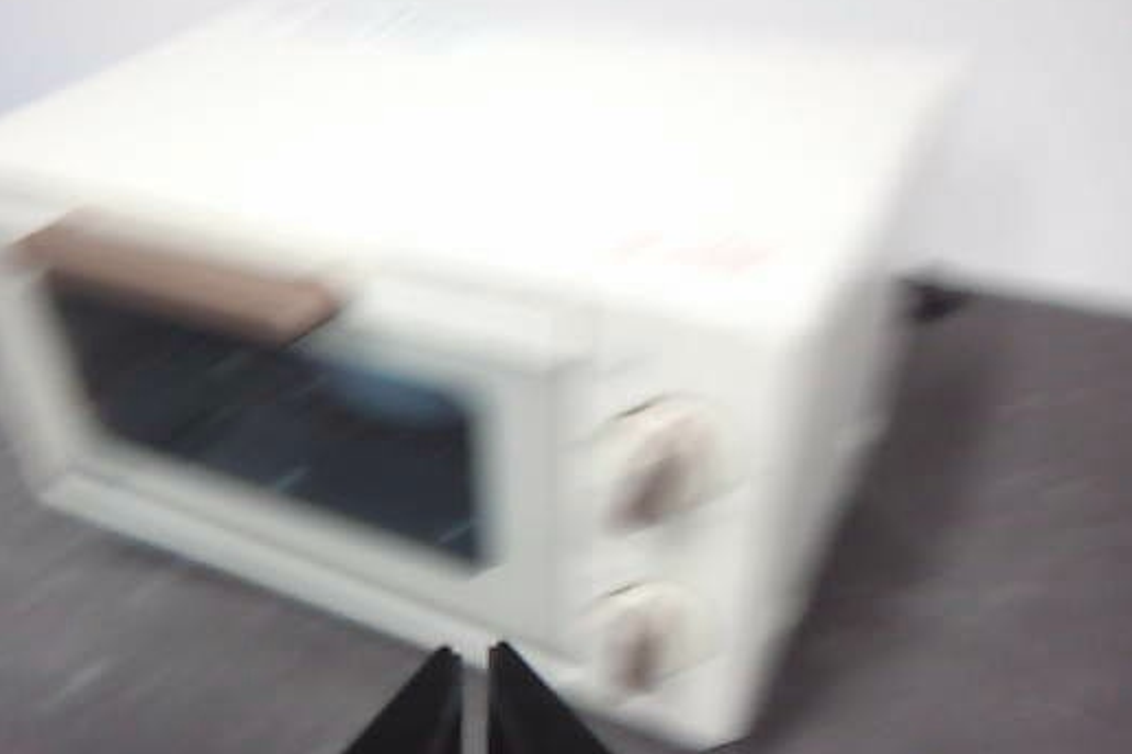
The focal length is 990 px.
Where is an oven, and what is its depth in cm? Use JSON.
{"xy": [453, 329], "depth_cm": 31.1}
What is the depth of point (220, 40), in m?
0.490
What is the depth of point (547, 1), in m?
0.655
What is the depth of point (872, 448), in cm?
53.1
